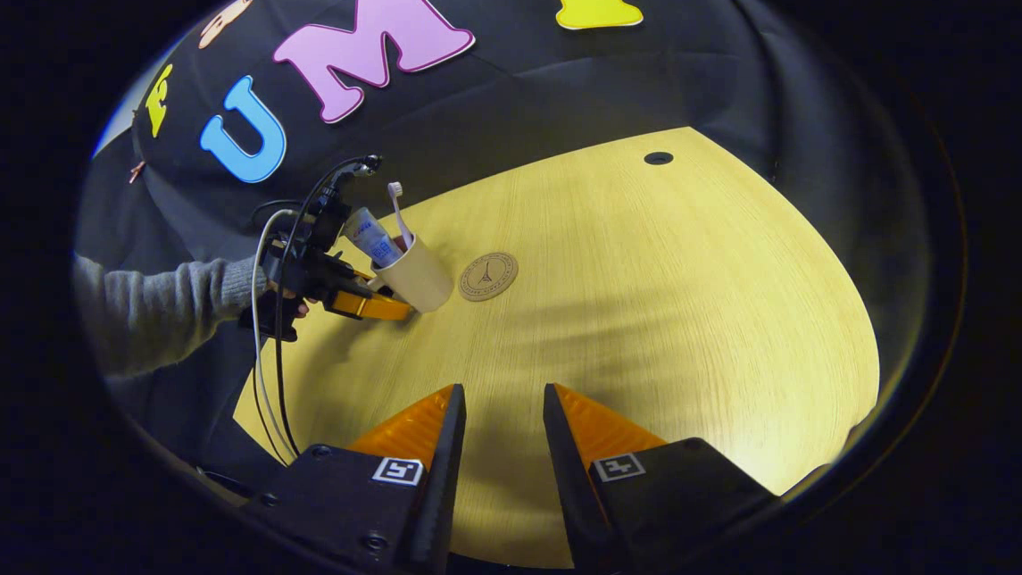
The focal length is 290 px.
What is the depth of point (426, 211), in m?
0.668
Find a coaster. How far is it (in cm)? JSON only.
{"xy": [488, 275], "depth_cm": 38.9}
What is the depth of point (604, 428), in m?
0.098
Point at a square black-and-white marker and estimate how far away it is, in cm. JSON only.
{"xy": [397, 470], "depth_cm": 6.6}
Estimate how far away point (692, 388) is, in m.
0.170
